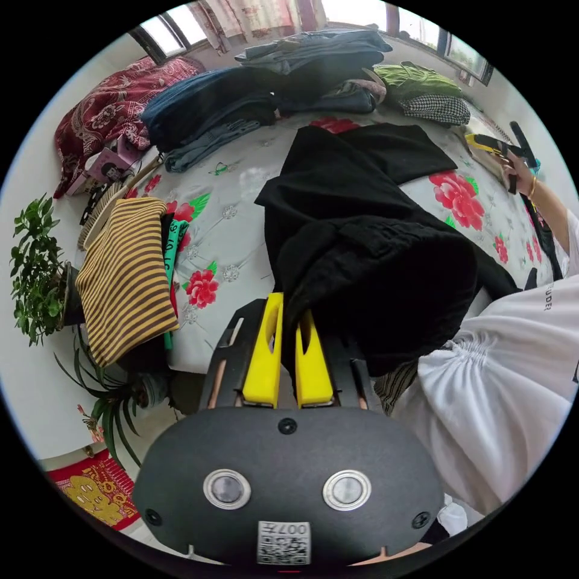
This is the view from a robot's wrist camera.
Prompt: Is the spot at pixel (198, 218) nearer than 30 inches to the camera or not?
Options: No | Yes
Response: Yes

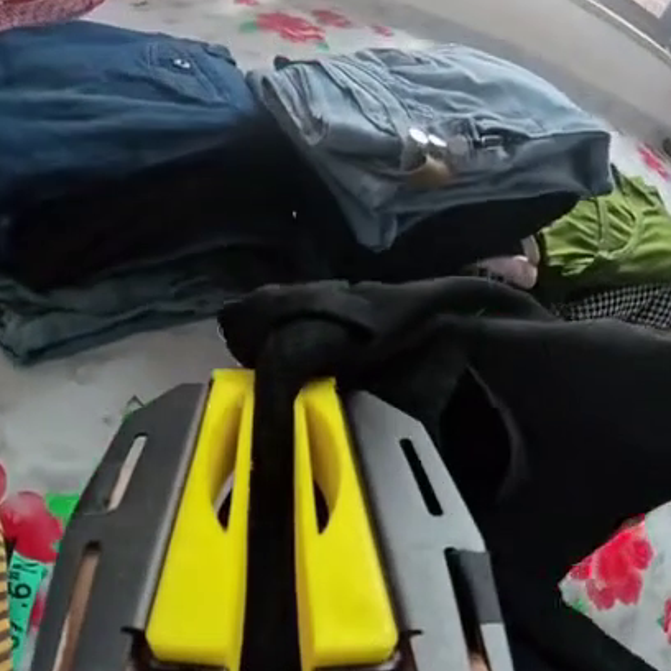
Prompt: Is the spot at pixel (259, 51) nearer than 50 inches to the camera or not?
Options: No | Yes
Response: Yes

